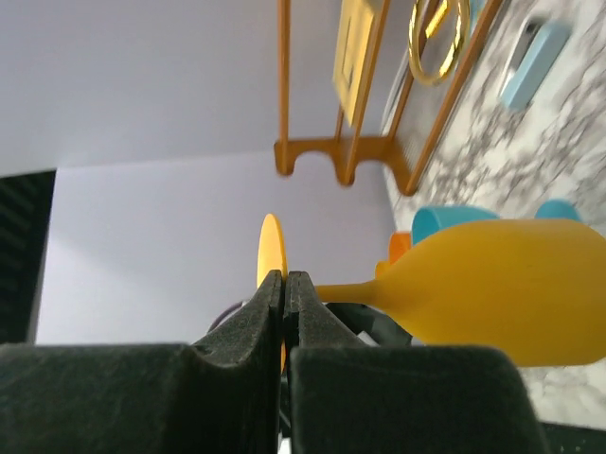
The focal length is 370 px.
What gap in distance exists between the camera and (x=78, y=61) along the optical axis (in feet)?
2.423

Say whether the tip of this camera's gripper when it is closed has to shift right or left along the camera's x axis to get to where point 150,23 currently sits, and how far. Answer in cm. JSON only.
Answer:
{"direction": "left", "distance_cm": 28.3}

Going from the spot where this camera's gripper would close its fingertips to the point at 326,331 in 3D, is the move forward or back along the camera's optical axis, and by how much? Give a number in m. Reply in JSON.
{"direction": "back", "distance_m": 0.066}

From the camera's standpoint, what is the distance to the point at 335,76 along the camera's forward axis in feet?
2.492

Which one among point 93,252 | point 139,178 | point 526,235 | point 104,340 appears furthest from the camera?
point 139,178

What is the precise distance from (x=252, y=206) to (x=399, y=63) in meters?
0.512

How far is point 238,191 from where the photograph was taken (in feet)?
3.433

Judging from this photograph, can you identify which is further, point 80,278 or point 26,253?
point 26,253

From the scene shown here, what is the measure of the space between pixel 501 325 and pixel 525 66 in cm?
39.4

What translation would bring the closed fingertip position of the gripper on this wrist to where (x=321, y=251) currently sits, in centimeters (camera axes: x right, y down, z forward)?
(5.1, 4.1, 84.3)

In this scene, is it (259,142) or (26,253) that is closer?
(259,142)

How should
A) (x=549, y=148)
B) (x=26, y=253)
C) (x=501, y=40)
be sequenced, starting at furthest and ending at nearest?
(x=26, y=253)
(x=501, y=40)
(x=549, y=148)

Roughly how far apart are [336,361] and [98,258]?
3.475 ft

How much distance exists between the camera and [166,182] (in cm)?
104.3

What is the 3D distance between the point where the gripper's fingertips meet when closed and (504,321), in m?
0.100

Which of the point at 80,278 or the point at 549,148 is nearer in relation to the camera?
the point at 549,148

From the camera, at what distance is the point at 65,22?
0.662 meters

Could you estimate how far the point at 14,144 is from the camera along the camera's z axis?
0.919 meters

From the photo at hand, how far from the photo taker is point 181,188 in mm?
1038

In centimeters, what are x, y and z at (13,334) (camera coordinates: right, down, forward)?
(-173.1, 62.8, 219.0)

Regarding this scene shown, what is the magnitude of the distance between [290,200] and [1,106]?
692mm

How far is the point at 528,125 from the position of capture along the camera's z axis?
0.473 meters

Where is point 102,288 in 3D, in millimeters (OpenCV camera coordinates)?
(-502, 149, 919)

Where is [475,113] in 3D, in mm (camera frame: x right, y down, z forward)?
(270, -182, 585)

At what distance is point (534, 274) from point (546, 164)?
358mm

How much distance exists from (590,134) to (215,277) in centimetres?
80.1

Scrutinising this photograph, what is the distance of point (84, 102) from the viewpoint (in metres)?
0.837
